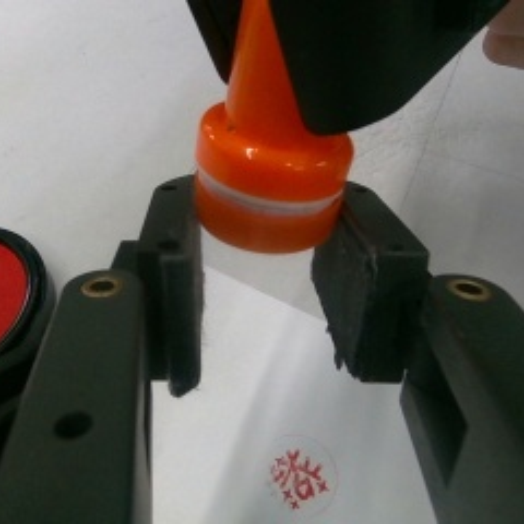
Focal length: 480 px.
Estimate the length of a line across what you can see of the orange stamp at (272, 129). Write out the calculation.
Physical size: about 2.7 cm
Opposite edges: (206, 113), (352, 149)
Apparent size = sqrt((352 - 206)^2 + (149 - 113)^2) = 150 px
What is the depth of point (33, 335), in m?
0.162
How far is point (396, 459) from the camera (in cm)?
14.6
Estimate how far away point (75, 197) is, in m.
0.211
